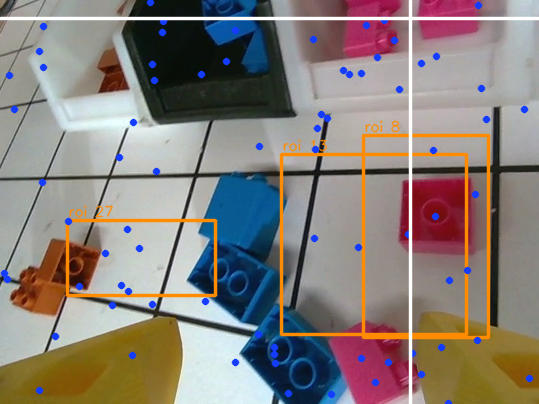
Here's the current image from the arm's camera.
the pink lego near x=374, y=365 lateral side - right
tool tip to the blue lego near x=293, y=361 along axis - 2.6 inches
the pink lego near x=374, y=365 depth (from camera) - 6.4 inches
